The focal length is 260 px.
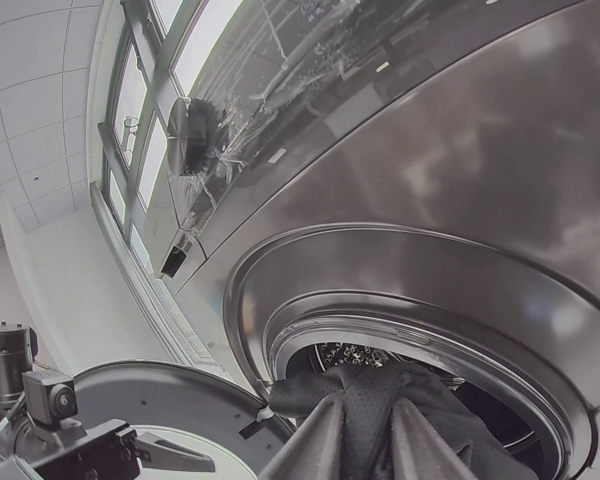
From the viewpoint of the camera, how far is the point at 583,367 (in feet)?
0.230

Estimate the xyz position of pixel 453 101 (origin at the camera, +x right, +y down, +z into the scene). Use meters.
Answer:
(0.054, -0.054, 0.078)

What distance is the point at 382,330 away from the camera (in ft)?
0.491

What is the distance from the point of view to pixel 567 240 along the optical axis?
2.50 inches

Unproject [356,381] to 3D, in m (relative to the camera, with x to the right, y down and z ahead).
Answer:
(0.018, 0.049, 0.079)

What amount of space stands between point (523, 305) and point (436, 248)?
5.2cm

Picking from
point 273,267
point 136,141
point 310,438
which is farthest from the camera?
point 136,141

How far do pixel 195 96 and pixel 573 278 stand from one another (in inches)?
10.19

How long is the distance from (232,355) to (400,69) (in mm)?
369

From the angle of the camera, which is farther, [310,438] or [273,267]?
[273,267]

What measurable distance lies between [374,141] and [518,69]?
0.211ft

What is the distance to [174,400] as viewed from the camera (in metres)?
0.294

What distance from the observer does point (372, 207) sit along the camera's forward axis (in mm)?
118

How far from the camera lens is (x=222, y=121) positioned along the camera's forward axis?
0.160 meters

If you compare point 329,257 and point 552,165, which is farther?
point 329,257

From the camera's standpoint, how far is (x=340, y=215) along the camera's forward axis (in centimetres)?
13.3

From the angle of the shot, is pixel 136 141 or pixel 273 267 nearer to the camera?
pixel 273 267

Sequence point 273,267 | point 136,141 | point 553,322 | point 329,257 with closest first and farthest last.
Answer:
point 553,322 → point 329,257 → point 273,267 → point 136,141

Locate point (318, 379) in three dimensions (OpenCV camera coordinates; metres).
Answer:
(0.006, 0.054, 0.091)

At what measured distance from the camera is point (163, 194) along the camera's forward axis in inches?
10.98

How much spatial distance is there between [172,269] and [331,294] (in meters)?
0.269

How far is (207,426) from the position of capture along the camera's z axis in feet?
0.974

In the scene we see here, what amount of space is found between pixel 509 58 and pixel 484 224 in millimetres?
65
